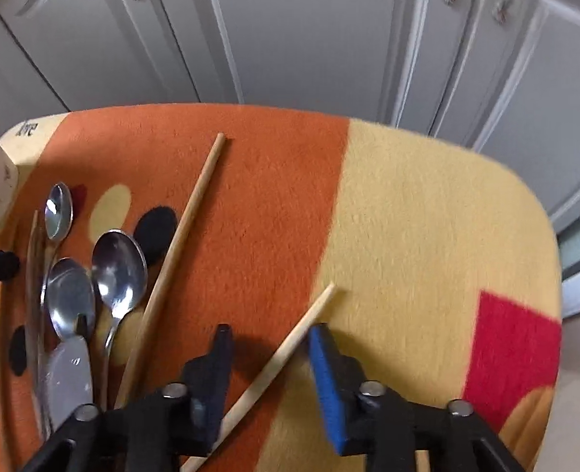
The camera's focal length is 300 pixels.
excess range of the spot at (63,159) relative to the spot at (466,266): 55 millimetres.
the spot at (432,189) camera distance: 151 millimetres.
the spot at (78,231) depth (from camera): 154 millimetres.
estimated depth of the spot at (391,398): 73 millimetres.
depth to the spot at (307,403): 110 millimetres.
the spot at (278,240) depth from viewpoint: 142 millimetres.
